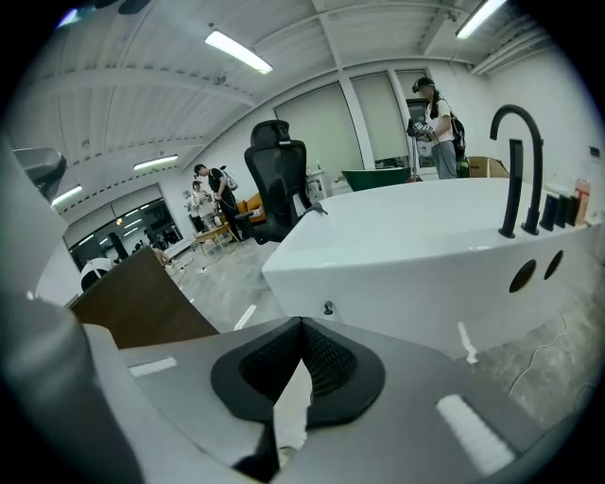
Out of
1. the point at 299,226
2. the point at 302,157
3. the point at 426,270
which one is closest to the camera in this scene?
the point at 426,270

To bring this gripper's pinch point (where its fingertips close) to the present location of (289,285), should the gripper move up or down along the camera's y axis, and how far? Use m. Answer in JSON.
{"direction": "down", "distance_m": 0.043}

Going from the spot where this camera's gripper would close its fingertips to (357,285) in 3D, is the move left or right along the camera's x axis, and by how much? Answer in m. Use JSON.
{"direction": "right", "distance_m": 0.116}

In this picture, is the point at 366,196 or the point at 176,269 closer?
the point at 366,196

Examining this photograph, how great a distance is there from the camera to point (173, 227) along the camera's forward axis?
3745 mm

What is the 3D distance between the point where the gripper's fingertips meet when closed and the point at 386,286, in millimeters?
223

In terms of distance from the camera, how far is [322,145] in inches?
105.82

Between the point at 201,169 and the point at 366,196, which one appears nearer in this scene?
the point at 366,196

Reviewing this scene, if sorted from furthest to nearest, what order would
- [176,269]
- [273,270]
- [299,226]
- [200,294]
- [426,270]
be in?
1. [176,269]
2. [200,294]
3. [299,226]
4. [273,270]
5. [426,270]

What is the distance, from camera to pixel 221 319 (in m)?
0.951

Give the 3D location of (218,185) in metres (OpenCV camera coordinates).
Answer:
(-1.445, -1.004, 2.130)

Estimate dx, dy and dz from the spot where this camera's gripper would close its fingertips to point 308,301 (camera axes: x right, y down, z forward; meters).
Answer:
(0.020, 0.085, 0.226)

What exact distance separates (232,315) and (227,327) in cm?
11.5

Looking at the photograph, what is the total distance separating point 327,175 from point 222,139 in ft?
10.034

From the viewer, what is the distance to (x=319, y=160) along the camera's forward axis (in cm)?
286.8

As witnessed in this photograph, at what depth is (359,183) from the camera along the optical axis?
2180 millimetres

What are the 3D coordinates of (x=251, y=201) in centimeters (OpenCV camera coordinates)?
(-134.4, -111.3, 352.2)

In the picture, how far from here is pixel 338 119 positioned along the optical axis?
7.607 ft

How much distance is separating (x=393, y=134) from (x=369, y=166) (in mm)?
860

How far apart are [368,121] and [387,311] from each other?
338.2 cm

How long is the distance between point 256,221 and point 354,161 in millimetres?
2646

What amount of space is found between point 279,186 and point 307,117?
2807mm

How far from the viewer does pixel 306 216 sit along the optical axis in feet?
2.049

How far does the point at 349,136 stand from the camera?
244.3cm

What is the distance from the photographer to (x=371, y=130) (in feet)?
7.326

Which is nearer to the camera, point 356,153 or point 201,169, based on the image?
point 201,169

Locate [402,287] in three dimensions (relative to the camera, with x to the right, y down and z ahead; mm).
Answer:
(192, 85, 238)
